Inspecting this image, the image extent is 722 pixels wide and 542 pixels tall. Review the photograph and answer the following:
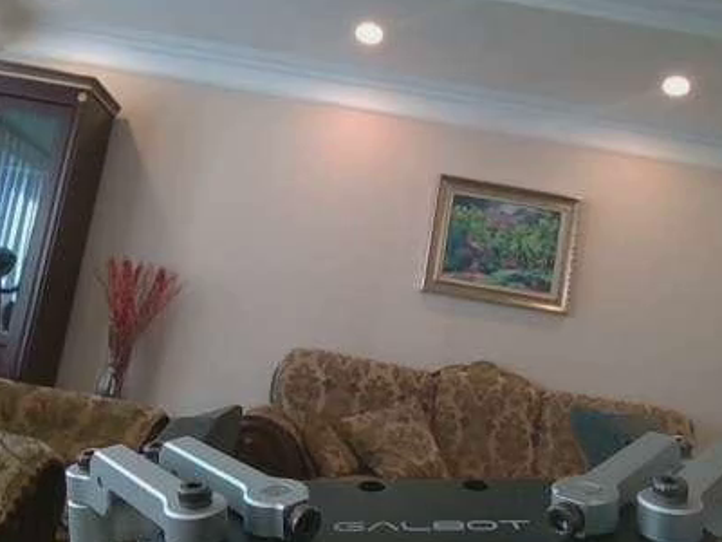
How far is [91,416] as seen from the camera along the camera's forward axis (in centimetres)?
214.2

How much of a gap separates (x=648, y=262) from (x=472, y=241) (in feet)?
3.06

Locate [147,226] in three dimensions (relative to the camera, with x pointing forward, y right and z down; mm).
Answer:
(3607, -1083, -224)

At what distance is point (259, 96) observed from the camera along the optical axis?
3.73m

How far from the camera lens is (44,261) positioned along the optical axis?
318.6 centimetres

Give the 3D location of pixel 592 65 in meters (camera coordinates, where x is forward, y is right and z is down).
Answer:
(3.253, 1.072, -0.949)

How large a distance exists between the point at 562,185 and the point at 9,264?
2.72m

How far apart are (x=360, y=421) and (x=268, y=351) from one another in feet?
2.33

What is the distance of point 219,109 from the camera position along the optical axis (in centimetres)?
371.1

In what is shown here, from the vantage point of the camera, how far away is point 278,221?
3.64 meters

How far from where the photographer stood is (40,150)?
326.7 centimetres

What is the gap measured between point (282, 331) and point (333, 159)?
92.1 cm

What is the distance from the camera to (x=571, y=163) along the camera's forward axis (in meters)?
3.73

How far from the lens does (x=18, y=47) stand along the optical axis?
371.2 centimetres

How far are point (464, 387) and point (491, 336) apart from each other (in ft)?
1.29

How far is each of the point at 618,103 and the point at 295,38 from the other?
5.532ft

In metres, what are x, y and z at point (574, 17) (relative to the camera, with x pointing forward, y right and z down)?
(2.859, 0.871, -1.034)

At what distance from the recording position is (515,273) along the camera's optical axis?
3.64 metres
